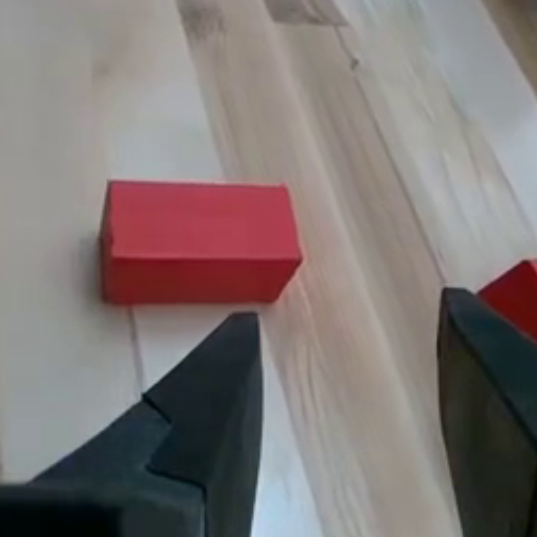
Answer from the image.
- Tell me the width of the red block in the real world.
- About 3.9cm
- Longest visible extent of the red block?
- About 6.2cm
- distance camera the red block
- About 21.2cm
